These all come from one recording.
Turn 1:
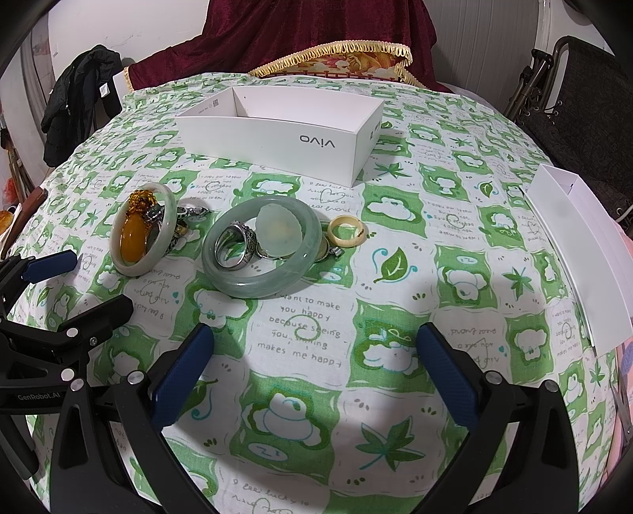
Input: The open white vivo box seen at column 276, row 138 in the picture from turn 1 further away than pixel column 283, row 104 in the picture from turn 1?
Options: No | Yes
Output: No
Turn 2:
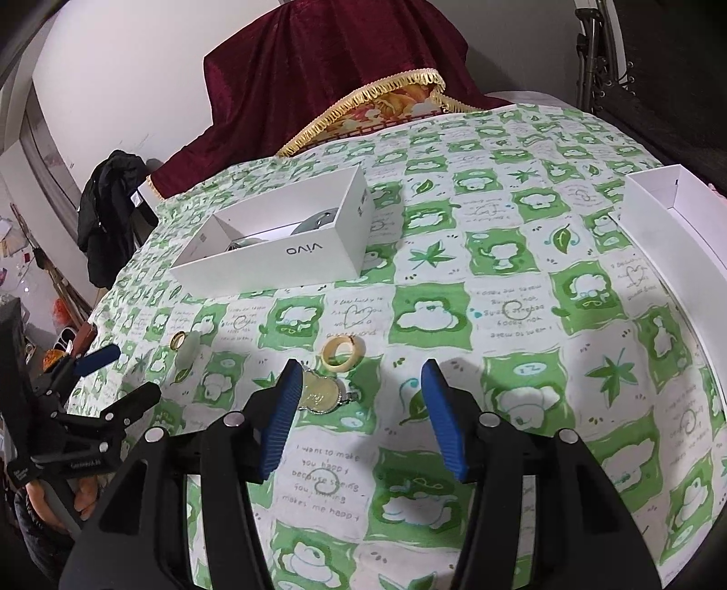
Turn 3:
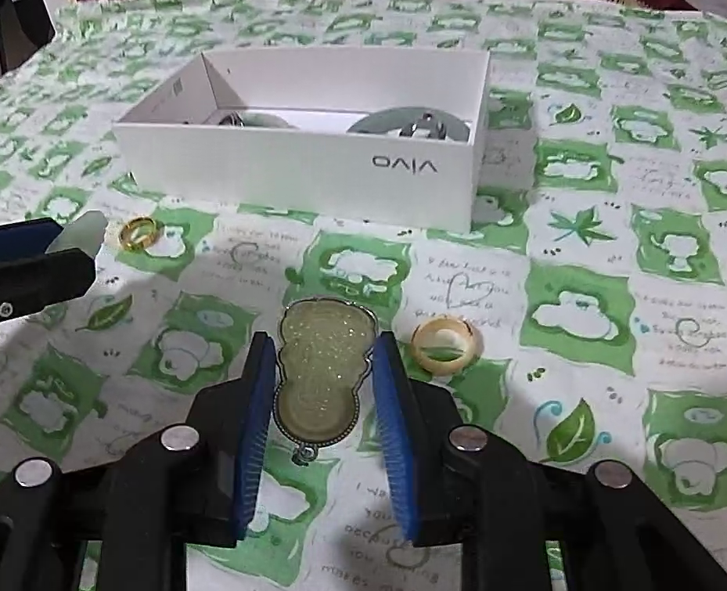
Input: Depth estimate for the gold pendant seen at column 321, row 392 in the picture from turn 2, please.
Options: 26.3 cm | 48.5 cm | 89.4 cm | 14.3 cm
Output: 14.3 cm
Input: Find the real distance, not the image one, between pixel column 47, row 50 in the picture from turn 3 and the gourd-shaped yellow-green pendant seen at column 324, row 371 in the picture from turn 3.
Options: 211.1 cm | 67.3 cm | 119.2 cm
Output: 67.3 cm
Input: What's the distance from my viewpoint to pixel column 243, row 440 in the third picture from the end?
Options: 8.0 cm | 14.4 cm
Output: 8.0 cm
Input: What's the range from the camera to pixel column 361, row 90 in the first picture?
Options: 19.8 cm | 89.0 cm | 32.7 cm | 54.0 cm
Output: 32.7 cm
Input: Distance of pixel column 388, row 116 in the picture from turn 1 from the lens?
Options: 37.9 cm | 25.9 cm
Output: 25.9 cm
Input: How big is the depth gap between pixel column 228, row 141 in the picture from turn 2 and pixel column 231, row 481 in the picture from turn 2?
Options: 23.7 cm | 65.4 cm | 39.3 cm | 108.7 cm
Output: 39.3 cm
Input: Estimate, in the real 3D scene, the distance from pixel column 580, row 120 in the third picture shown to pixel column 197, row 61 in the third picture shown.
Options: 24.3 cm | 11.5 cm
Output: 24.3 cm
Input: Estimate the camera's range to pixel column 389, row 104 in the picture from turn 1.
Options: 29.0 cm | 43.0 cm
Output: 29.0 cm
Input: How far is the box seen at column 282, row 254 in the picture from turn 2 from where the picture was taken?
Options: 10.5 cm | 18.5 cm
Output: 18.5 cm
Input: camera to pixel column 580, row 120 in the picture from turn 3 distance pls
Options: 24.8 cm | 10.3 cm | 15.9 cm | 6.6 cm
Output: 24.8 cm
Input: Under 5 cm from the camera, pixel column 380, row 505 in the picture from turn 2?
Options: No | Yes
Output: No
